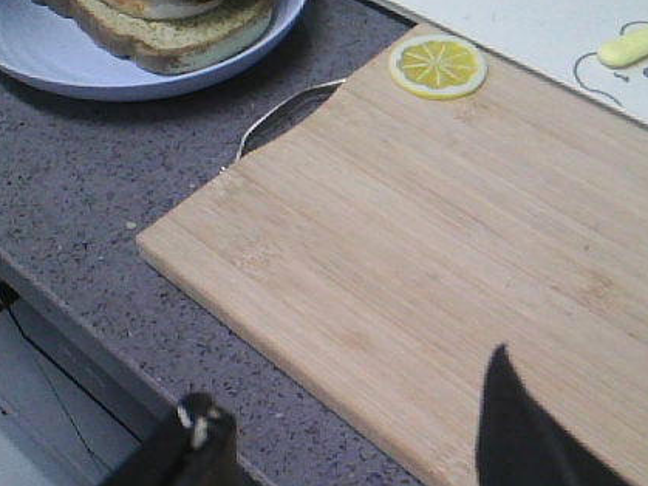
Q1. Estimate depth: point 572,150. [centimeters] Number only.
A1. 41.3

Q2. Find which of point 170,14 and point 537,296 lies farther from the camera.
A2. point 170,14

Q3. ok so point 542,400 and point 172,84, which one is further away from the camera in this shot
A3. point 172,84

